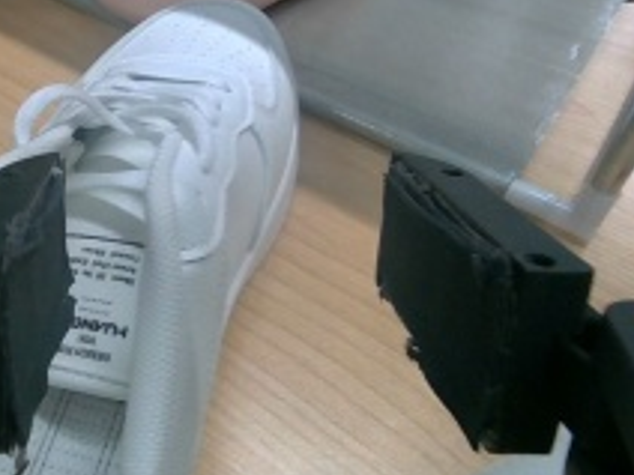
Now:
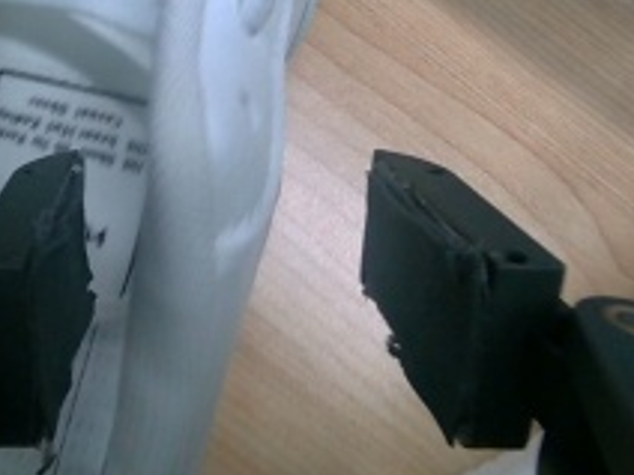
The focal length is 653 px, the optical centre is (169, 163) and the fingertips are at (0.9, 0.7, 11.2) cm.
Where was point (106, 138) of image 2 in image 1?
[129, 269]
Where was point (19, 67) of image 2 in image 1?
[77, 231]
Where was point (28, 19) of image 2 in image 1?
[85, 205]
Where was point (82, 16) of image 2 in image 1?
[115, 194]
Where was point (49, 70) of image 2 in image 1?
[95, 231]
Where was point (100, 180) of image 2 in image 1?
[125, 294]
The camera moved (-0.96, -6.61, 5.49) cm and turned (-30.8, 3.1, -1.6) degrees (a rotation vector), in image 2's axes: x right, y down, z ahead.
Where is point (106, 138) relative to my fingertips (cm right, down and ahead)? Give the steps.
Same point in image 1: (129, 269)
Lens distortion: small
Corrected for the turn = (129, 269) rotated by (30.8, -3.1, 1.6) degrees = (91, -98)
Parallax in y = -98 − 138 = -236 px
Pixels from centre = -98 − 163 = -261 px
Depth = (focal length × move down − pixels from centre × move ahead) / parallax = (653 × (-6.61) − (-261) × 5.49) / (-236) = (-4316.33 − (-1432.89)) / (-236) = -2883.44 / (-236) = 12.2 cm
Right of the camera = (x − centre x) × depth / focal length = (106 − 169) × 12.2 / 653 = -1.2 cm
Down from the camera = (y − centre y) × depth / focal length = (138 − 163) × 12.2 / 653 = -0.5 cm
Offset = (right, down, depth) − fingertips = (-1.2, -0.5, 12.2) − (0.9, 0.7, 11.2) = (-2.1, -1.2, 1.0) cm
Between the fingers? maybe
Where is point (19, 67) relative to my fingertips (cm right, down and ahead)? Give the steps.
Same point in image 1: (77, 231)
Lens distortion: small
Corrected for the turn = (77, 231) rotated by (30.8, -3.1, 1.6) degrees = (32, -144)
Parallax in y = -144 − 67 = -211 px
Pixels from centre = -144 − 163 = -307 px
Depth = (focal length × move down − pixels from centre × move ahead) / parallax = (653 × (-6.61) − (-307) × 5.49) / (-211) = (-4316.33 − (-1685.43)) / (-211) = -2630.9 / (-211) = 12.5 cm
Right of the camera = (x − centre x) × depth / focal length = (19 − 169) × 12.5 / 653 = -2.9 cm
Down from the camera = (y − centre y) × depth / focal length = (67 − 163) × 12.5 / 653 = -1.8 cm
Offset = (right, down, depth) − fingertips = (-2.9, -1.8, 12.5) − (0.9, 0.7, 11.2) = (-3.8, -2.5, 1.3) cm
Between the fingers? no
